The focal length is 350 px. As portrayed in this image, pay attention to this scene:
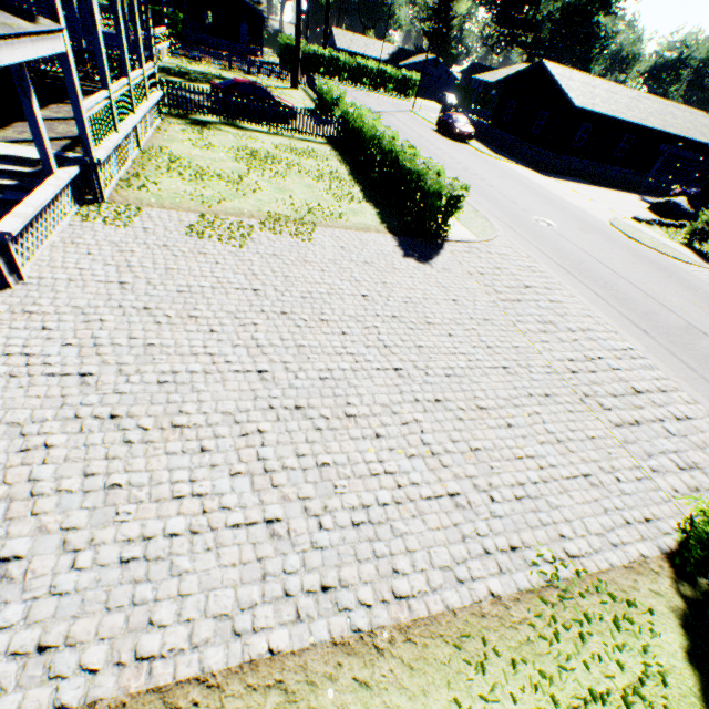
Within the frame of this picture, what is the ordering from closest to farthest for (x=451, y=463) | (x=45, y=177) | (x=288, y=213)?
(x=451, y=463)
(x=45, y=177)
(x=288, y=213)

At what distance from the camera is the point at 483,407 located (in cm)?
648

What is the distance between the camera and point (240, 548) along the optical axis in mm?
3936

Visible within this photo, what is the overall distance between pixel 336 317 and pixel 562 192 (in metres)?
23.4

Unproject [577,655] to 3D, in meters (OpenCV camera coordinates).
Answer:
(2.43, 3.27, 3.86)

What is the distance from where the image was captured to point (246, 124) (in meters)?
19.1

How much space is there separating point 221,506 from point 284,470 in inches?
34.3

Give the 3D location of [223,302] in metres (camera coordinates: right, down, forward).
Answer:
(-2.65, -1.04, 7.14)

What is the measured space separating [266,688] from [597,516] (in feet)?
16.0

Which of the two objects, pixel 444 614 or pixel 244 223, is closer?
pixel 444 614

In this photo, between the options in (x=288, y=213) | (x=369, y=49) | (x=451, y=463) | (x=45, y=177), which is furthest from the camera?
(x=369, y=49)

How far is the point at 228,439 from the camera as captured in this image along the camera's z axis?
4906 mm

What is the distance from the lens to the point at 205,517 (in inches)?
161

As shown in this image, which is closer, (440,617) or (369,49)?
(440,617)

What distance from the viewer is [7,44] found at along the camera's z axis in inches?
203

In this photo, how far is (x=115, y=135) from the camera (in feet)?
32.8

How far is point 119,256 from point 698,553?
11.1m

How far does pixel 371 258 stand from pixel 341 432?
6.16 meters

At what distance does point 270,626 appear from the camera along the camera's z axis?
3.49 meters

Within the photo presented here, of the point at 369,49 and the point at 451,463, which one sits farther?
the point at 369,49

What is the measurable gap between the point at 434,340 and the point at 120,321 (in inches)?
237

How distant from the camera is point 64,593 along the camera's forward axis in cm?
335

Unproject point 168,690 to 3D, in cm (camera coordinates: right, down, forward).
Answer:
(-158, 287, 302)
